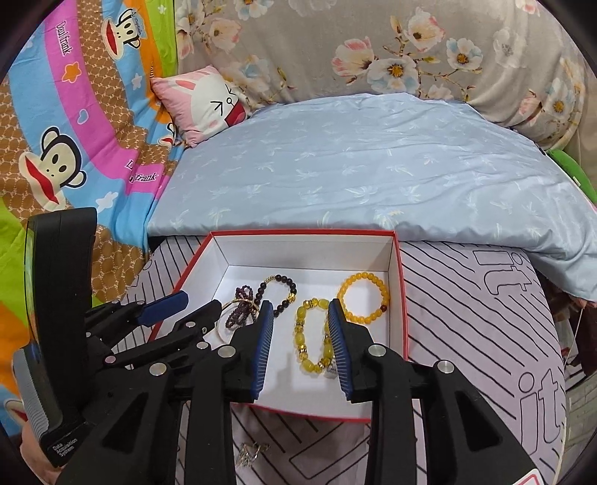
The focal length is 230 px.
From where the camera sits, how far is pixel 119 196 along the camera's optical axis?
0.409 m

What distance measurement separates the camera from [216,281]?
0.302 metres

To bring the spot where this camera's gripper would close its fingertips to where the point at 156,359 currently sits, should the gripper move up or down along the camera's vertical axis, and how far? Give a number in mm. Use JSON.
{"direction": "down", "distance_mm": 23}

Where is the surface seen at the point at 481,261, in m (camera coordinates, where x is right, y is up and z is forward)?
(0.251, -0.014, 0.247)

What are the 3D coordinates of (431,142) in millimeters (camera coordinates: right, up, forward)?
(330, 271, 464)

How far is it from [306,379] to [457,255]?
24.9cm

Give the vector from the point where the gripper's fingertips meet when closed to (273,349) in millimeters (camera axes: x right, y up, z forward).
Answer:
(-29, -67, 100)

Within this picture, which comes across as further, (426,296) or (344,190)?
(344,190)

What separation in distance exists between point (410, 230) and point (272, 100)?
94.1 cm

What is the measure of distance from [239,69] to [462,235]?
1057mm

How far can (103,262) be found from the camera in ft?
1.161

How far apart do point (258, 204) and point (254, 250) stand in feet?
0.339

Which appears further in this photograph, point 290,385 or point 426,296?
point 426,296

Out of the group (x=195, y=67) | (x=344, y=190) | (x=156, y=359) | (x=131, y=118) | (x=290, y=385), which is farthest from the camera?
(x=195, y=67)

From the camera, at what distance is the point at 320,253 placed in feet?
0.899

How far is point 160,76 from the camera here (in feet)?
1.896

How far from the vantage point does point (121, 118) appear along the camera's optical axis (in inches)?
17.68

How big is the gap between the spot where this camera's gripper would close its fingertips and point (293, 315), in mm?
130

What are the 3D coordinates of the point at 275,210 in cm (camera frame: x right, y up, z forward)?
(-3.7, 6.0, 34.3)

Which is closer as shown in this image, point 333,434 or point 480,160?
point 333,434

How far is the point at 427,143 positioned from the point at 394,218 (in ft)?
1.102

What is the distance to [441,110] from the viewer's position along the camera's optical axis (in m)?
0.635

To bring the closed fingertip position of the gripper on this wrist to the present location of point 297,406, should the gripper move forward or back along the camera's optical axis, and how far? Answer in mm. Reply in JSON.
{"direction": "forward", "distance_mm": 51}

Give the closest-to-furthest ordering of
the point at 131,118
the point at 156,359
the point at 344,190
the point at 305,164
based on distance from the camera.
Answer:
the point at 156,359 → the point at 344,190 → the point at 305,164 → the point at 131,118

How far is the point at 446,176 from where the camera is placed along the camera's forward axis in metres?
0.344

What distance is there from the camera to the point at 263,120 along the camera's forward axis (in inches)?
30.81

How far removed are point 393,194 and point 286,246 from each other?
7.18 inches
